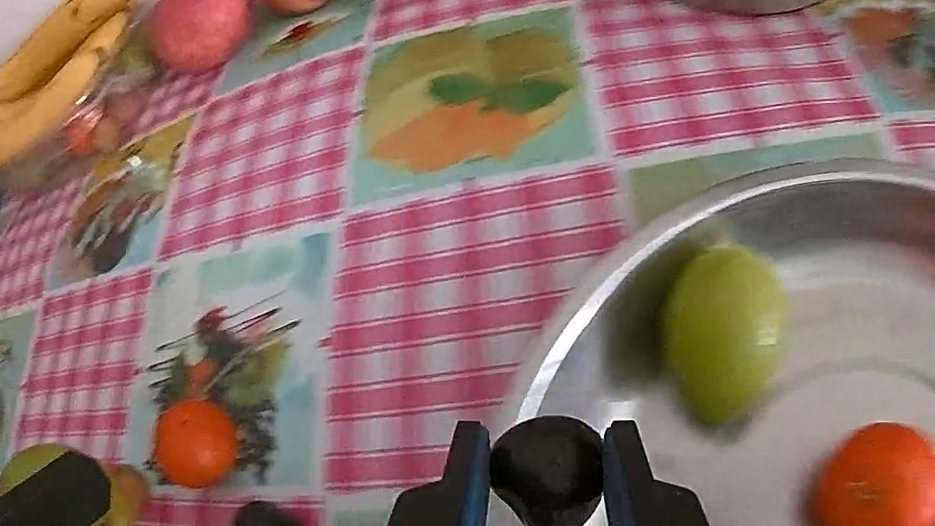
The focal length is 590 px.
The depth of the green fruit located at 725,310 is 16.6 cm.
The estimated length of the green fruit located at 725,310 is 5.6 cm.
